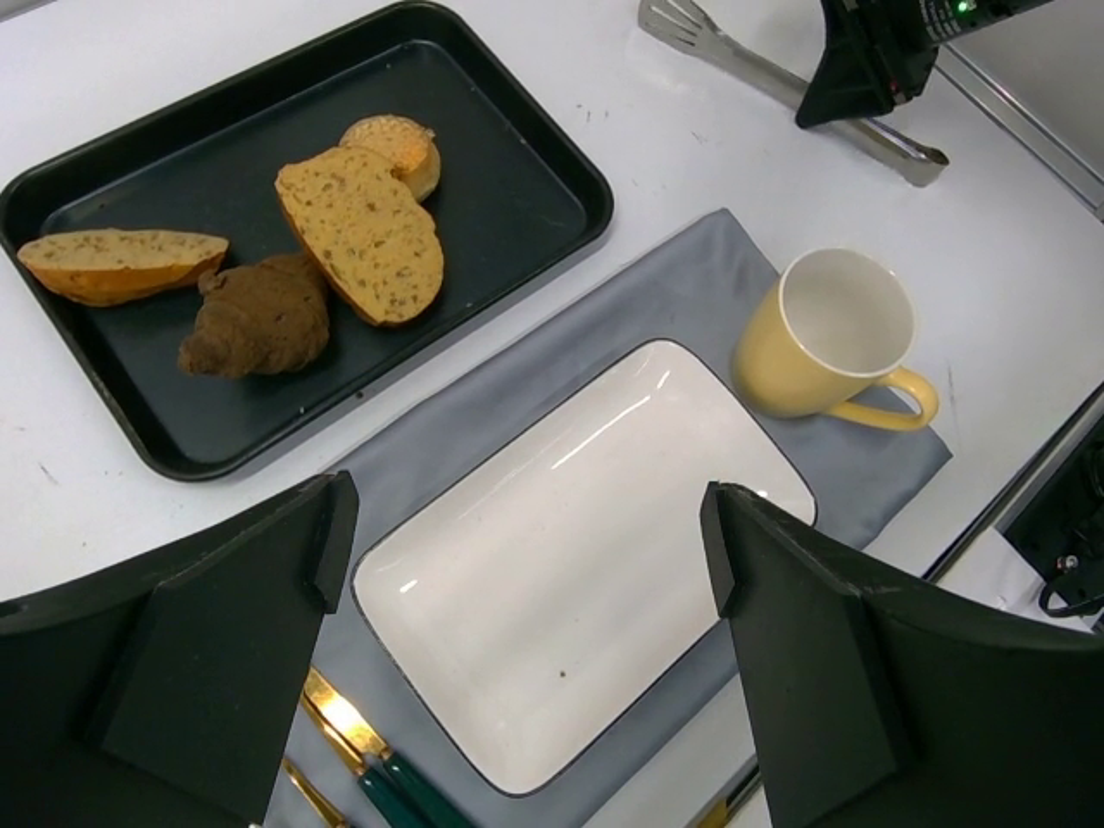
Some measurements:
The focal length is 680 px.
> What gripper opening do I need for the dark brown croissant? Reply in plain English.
Width-wise, the dark brown croissant comes in at 2.8 in.
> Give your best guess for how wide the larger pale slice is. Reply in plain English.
The span of the larger pale slice from edge to edge is 2.9 in.
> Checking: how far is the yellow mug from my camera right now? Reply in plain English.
From the viewpoint of this photo, the yellow mug is 16.6 in away.
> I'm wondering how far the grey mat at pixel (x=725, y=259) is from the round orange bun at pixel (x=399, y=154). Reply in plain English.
The straight-line distance between the round orange bun and the grey mat is 9.2 in.
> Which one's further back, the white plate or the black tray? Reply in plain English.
Depth comparison of the white plate and the black tray: the farther is the black tray.
